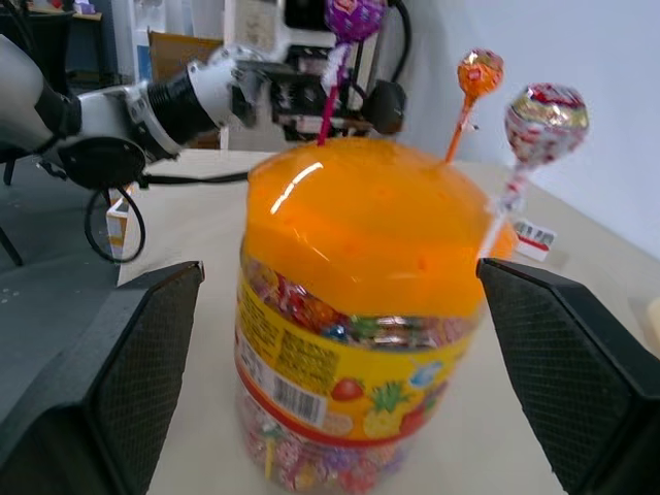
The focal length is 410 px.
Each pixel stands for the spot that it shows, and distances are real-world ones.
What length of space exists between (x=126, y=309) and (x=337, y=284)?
10.1cm

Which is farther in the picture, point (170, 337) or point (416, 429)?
point (416, 429)

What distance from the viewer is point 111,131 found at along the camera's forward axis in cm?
32.4

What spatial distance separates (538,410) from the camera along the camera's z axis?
76 mm

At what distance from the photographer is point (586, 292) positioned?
73 mm

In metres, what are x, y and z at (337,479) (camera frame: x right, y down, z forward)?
(0.009, 0.141, 0.245)

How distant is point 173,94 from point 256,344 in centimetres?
22.1

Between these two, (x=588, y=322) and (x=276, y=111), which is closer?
(x=588, y=322)

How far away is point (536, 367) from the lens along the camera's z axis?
7.7 centimetres

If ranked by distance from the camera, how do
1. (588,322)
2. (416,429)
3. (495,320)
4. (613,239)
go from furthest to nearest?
(613,239) → (416,429) → (495,320) → (588,322)

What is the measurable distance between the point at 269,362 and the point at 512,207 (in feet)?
0.43

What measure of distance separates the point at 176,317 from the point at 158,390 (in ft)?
0.05

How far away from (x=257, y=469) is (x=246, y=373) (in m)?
0.10

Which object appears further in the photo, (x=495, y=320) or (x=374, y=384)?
(x=374, y=384)

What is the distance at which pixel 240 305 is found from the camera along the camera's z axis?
0.710 feet

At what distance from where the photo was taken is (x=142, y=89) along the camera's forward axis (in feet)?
1.07

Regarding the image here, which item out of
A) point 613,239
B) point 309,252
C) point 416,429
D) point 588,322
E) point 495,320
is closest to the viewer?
point 588,322

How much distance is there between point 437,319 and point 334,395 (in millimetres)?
63

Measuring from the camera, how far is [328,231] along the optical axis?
0.537ft

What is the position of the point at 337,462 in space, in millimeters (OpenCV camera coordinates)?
(8, 123, 231)

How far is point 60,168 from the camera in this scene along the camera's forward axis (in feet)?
1.09

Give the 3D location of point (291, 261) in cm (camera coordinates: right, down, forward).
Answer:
(-1.3, 0.6, 16.9)

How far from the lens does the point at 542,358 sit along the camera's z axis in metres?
0.07
